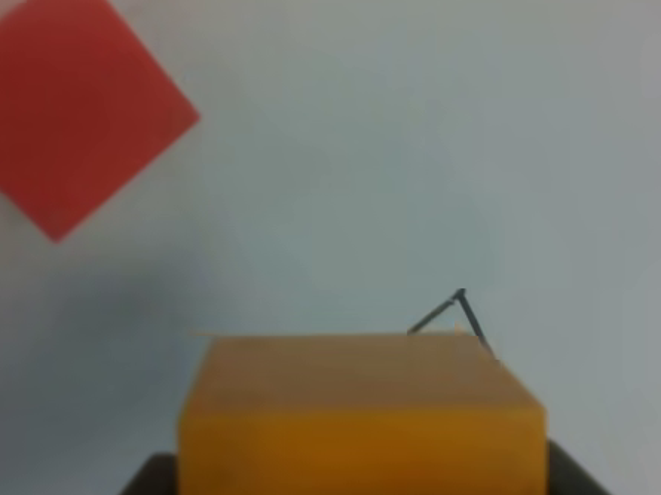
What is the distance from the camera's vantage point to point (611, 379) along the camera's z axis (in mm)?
344

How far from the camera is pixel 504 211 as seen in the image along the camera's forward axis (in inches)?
11.57

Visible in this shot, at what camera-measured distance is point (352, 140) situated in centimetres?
26.0

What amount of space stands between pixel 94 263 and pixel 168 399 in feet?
0.158

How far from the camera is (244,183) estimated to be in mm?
247

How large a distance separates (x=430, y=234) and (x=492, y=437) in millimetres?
185

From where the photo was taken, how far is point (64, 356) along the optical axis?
236 millimetres

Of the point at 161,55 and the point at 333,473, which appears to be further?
the point at 161,55

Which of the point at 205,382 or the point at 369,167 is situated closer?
the point at 205,382

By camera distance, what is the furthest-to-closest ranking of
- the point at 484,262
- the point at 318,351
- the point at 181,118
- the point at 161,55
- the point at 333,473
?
1. the point at 484,262
2. the point at 161,55
3. the point at 181,118
4. the point at 318,351
5. the point at 333,473

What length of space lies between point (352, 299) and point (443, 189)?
0.044 m

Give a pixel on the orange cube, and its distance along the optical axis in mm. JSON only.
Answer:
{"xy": [360, 458], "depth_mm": 99}

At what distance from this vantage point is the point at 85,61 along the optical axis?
0.584 ft

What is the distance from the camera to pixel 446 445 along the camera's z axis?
0.327ft

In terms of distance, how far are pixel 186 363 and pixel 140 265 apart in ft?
0.112

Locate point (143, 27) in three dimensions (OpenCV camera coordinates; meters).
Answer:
(-0.046, -0.054, 0.221)

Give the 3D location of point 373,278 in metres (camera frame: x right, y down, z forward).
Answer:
(0.013, 0.010, 0.278)

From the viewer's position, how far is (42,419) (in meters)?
0.239
